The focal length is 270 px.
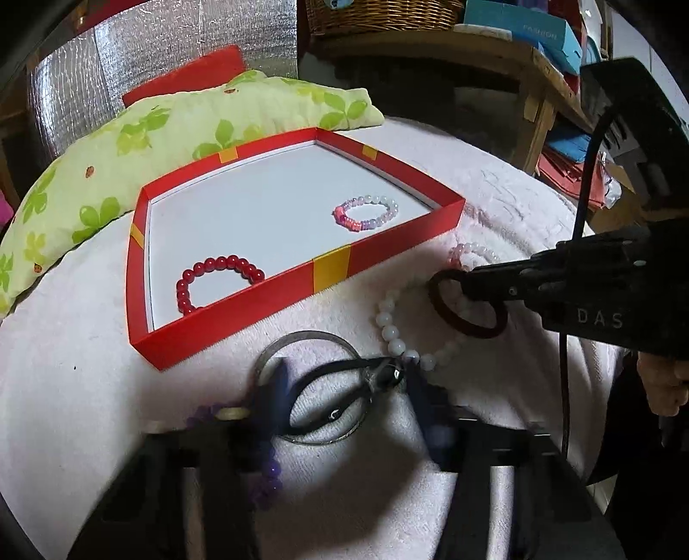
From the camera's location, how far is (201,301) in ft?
0.522

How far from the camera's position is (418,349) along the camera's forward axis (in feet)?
0.472

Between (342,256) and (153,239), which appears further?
(153,239)

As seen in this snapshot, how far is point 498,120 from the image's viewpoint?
0.557 m

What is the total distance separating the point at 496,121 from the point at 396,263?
750 millimetres

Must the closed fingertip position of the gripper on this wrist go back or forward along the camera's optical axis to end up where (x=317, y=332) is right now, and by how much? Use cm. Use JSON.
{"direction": "forward", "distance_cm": 2.1}

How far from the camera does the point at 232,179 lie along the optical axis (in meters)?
0.276

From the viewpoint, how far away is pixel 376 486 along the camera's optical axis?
0.099m

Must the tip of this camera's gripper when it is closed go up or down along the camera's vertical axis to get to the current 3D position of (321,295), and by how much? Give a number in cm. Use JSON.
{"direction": "up", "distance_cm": 3.5}

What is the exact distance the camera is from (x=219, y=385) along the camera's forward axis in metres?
0.129

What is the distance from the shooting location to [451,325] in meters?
0.153

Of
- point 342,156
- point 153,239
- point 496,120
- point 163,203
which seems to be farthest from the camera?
point 496,120

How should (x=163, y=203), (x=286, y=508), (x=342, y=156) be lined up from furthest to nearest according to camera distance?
(x=342, y=156) → (x=163, y=203) → (x=286, y=508)

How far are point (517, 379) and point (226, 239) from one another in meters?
0.237

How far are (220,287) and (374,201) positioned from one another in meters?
0.154

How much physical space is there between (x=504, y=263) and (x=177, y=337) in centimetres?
19.1

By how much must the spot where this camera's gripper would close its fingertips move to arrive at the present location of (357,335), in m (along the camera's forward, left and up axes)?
(0.020, -0.008, 0.012)

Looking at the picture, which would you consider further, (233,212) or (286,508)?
(233,212)

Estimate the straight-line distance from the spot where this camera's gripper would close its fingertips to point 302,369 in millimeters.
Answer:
24

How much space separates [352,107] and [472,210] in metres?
0.320

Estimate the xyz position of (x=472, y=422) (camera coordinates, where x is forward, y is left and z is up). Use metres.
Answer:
(0.072, -0.042, -0.041)

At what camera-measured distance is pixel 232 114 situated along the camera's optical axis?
1.009ft

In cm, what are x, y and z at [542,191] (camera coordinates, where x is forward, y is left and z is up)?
(32.6, -33.3, 17.5)

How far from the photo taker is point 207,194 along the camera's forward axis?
257 mm

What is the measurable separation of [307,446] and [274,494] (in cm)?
3.1

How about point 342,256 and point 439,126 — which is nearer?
point 342,256

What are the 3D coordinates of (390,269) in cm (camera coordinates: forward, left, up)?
(18.3, -3.2, 1.8)
